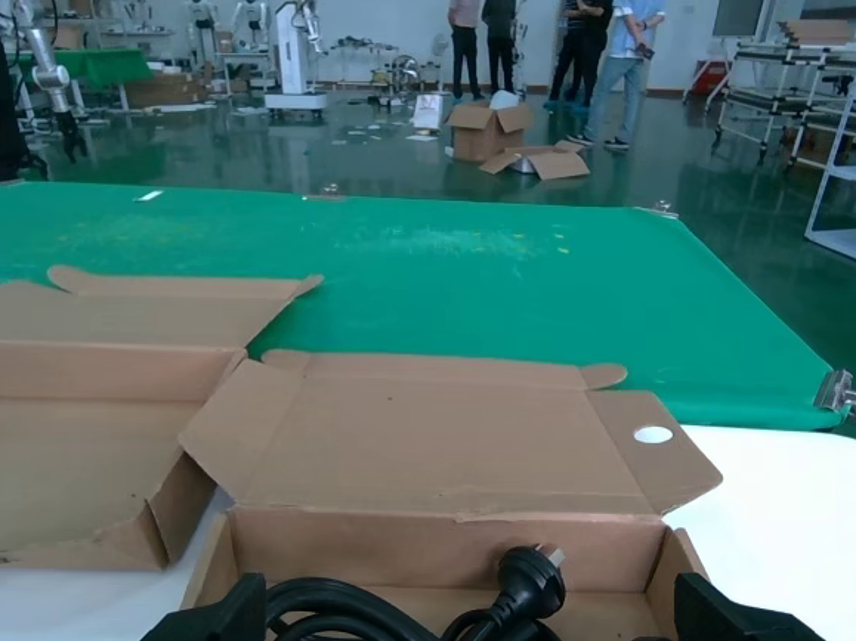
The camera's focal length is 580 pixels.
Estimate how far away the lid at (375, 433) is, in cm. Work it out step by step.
Actual span: about 31.6 cm
Edge pixels: (188, 425), (695, 448)
Span in pixels = sqrt((695 - 188)^2 + (448 - 425)^2) = 508 px
Depth = focal length * actual span / span in pixels = 580 * 31.6 / 508 = 36.1 cm
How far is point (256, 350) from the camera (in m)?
0.525
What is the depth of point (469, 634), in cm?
27.5
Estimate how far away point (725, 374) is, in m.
0.515
